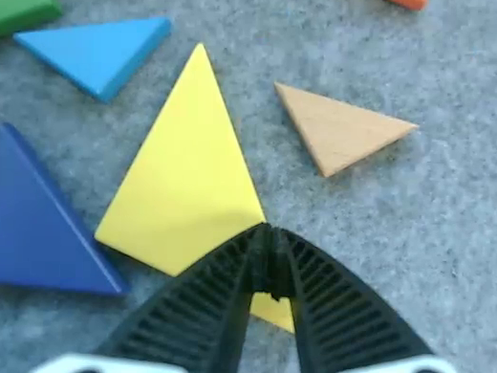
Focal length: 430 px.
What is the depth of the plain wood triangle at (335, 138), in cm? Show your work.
Real size ≈ 2.4 cm
Endpoints: (324, 176), (346, 102)
Size in pixels = sqrt((346 - 324)^2 + (176 - 102)^2) = 77 px
Depth = focal length * real size / size in pixels = 430 * 2.4 / 77 = 13.4 cm
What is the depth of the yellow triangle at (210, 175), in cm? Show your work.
Real size ≈ 4.0 cm
Endpoints: (145, 140), (259, 202)
Size in pixels = sqrt((259 - 145)^2 + (202 - 140)^2) = 130 px
Depth = focal length * real size / size in pixels = 430 * 4.0 / 130 = 13.2 cm
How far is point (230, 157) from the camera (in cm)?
13.2
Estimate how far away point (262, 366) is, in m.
0.131
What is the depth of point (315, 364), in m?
0.078
